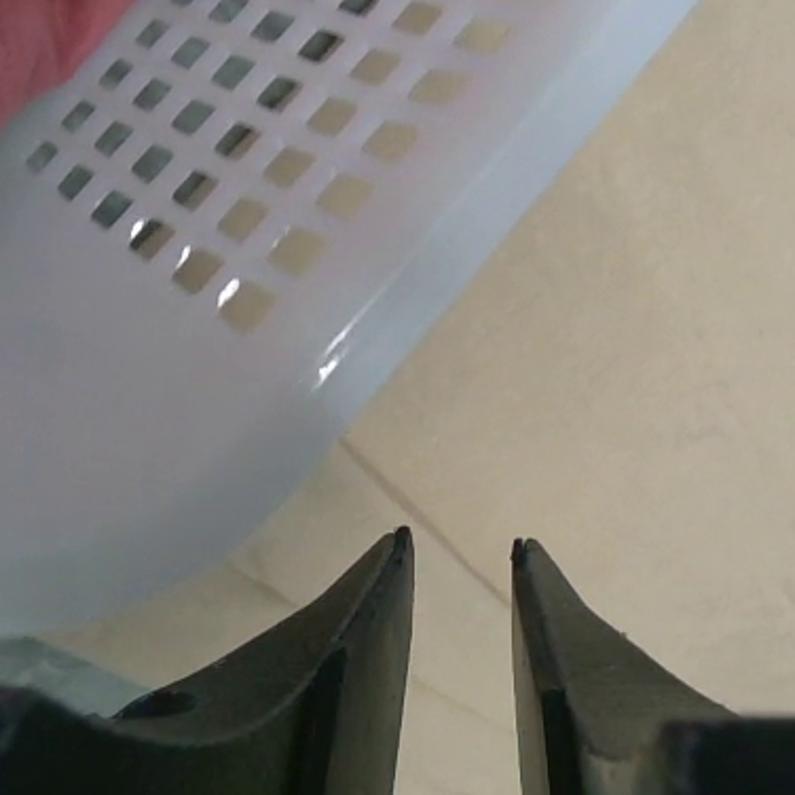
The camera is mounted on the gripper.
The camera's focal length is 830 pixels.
(1) For the shortest reach from an image edge to the tan cloth located at (673, 387), should the arm enter from the left or right edge?
Solution: Right.
(2) Which way should the camera pan to bring the white basket located at (85, 371) to the centre of the view, left or right?
Solution: Left.
(3) Is the white basket located at (85, 371) closer to the image's right edge than to its left edge?
Solution: No.
